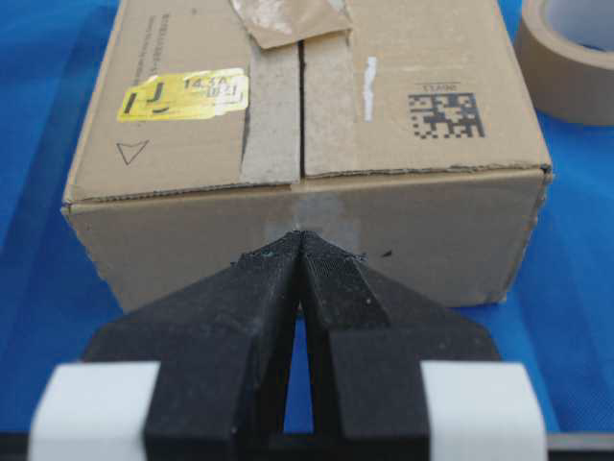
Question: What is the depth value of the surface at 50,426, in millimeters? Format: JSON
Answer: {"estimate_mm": 61}

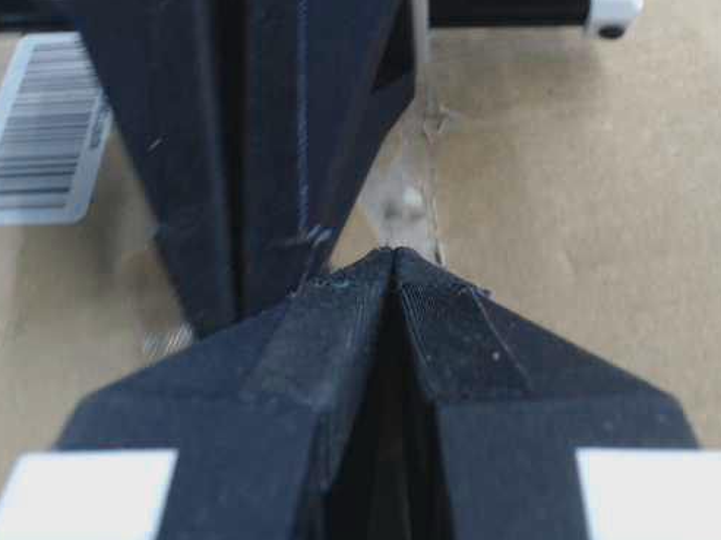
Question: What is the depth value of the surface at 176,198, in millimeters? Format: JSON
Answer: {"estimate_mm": 120}

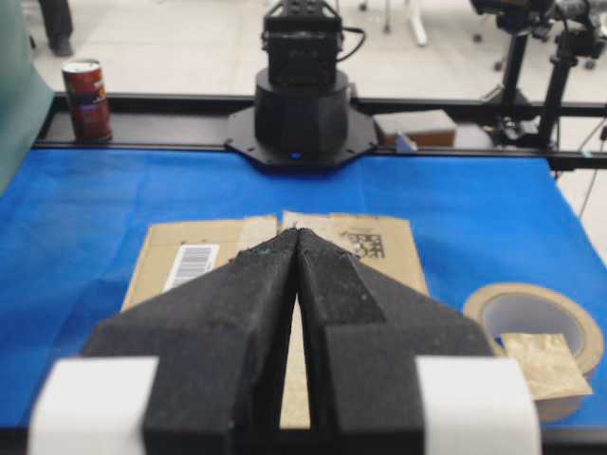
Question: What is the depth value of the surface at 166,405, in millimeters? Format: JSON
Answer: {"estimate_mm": 62}

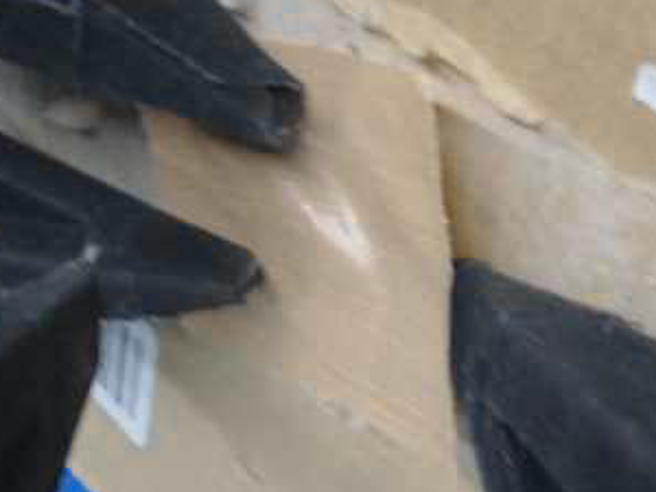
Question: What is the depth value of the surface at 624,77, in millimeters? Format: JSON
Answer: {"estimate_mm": 147}

